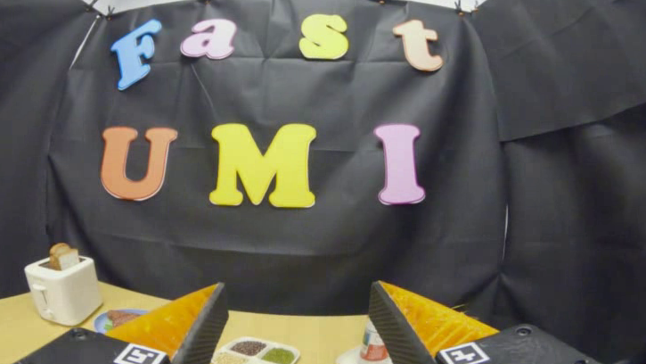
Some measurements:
What distance is point x=415, y=49 from the camera at?
a: 74.7 inches b: 38.2 inches
b
What's the camera depth reading for point x=147, y=144?
a: 46.6 inches b: 32.7 inches c: 94.6 inches d: 66.4 inches
b
What's the camera's distance to point x=435, y=210?
a: 123.4 inches b: 36.9 inches c: 225.5 inches d: 67.5 inches
b
Determine whether point x=470, y=123 or point x=130, y=317 is closer to the camera.
a: point x=130, y=317 b: point x=470, y=123
a
